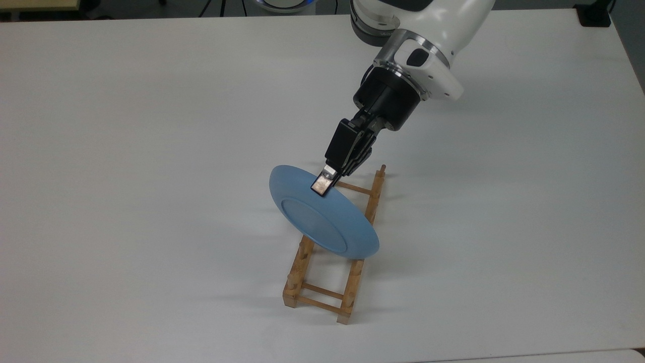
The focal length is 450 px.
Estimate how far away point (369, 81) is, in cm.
56.7
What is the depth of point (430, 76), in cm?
52.0
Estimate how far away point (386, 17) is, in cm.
59.4
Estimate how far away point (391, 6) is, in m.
0.56
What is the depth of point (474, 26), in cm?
56.7
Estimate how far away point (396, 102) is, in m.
0.55
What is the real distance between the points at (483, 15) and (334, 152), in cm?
25.7
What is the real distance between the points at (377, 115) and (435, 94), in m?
0.08
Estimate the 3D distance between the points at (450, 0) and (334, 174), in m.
0.26
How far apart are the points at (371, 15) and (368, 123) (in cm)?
16.4
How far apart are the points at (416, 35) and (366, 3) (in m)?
0.09
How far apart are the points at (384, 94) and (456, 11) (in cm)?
13.3
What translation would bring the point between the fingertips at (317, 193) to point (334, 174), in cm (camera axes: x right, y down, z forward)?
2.3, -2.4, -0.9
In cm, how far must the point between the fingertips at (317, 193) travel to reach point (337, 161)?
5.6
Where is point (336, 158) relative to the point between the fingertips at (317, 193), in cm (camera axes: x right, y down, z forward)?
2.4, -4.4, -3.1
